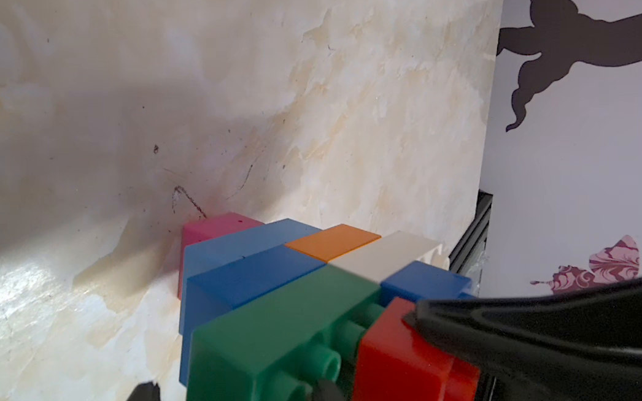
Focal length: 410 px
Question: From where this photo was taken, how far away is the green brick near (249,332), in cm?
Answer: About 9.5 centimeters

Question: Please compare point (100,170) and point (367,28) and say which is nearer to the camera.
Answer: Point (100,170)

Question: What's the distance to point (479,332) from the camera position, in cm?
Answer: About 11.0 centimeters

